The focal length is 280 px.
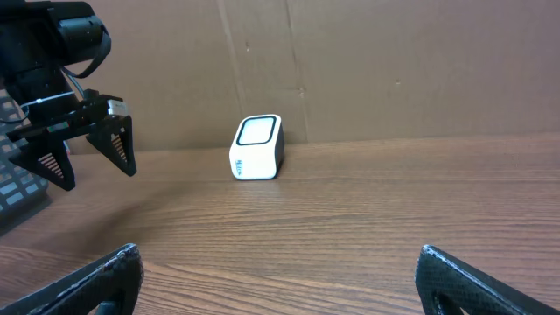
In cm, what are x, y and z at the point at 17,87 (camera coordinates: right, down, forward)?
(-29.1, -7.8, 31.6)

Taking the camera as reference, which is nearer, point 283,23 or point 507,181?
point 507,181

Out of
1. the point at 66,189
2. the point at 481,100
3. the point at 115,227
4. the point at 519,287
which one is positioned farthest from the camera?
the point at 481,100

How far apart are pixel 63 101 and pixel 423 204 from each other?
47.7 centimetres

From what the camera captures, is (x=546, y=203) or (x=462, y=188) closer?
(x=546, y=203)

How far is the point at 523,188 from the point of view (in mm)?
380

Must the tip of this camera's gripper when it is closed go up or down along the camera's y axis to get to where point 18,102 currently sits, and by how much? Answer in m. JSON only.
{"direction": "up", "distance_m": 0.097}

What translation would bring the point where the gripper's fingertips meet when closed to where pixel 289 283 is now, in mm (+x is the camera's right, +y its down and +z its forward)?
(13, 105, 216)

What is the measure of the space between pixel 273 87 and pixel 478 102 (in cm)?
39.9

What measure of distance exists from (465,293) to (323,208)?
354 millimetres

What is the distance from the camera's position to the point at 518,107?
50.6 cm

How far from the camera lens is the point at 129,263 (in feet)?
0.29

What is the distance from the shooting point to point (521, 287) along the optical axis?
0.26 meters

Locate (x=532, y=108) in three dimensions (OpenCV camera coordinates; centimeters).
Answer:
(45.4, -8.4, 50.0)

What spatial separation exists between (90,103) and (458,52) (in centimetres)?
58.8

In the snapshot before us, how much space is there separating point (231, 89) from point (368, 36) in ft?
1.03

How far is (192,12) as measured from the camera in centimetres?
60.7

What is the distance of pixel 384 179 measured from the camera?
46.1 centimetres

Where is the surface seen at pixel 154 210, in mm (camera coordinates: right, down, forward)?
(-220, 97, 505)

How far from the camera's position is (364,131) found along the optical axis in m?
0.61

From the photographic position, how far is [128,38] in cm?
68.2

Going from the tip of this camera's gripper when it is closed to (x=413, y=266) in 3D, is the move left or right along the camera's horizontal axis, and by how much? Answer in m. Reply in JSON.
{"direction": "right", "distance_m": 0.146}

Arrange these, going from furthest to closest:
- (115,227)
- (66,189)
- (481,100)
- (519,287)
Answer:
(481,100)
(115,227)
(66,189)
(519,287)

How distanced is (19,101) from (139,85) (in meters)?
0.43

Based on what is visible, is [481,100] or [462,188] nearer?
[462,188]

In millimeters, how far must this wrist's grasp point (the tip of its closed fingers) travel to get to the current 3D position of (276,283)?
243

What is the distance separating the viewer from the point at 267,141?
52.7 cm
